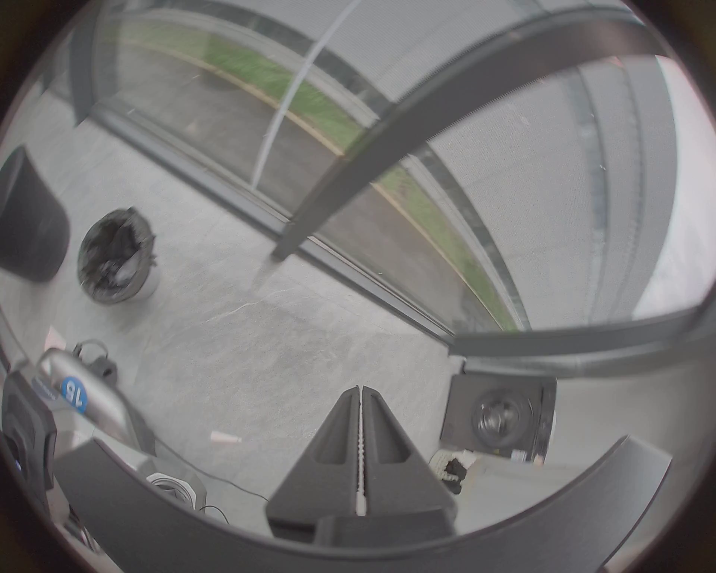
Operator: Could you estimate how far the spot at (427,402) is from the camera?
Robot: 1257 mm
Operator: Find the depth of the spot at (430,354).
Robot: 1354 mm
Operator: How far away does the spot at (302,166) sit from the point where this was shot?
Robot: 534 mm
